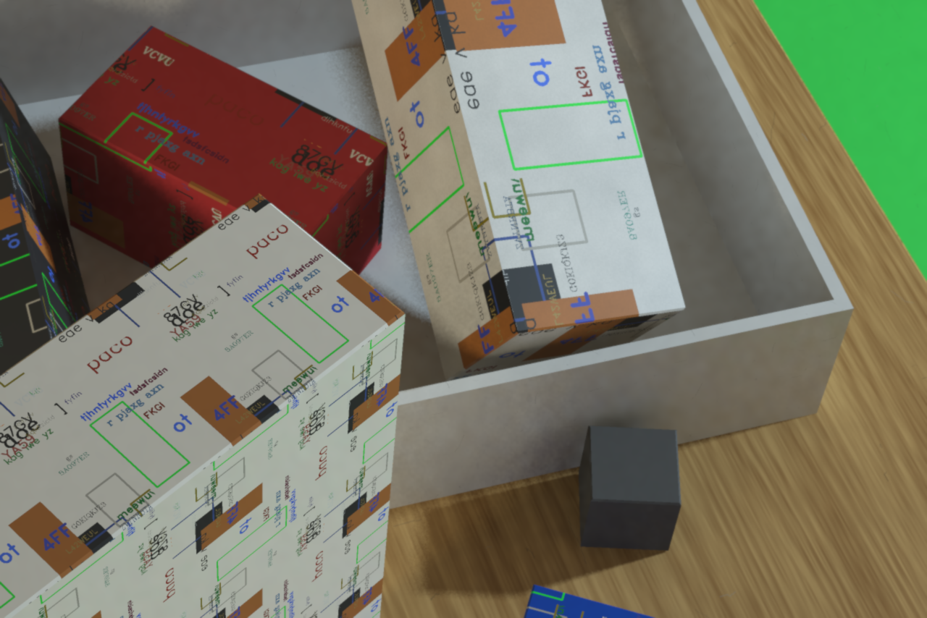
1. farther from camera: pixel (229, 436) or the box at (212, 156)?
box at (212, 156)
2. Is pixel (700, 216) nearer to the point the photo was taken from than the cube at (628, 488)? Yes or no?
no
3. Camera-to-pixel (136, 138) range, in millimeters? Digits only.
912
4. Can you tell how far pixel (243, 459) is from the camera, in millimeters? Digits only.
565
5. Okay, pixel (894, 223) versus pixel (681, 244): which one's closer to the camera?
pixel (681, 244)
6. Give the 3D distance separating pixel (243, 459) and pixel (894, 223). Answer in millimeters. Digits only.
1626
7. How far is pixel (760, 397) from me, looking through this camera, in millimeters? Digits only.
918
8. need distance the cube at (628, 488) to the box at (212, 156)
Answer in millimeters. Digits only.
221
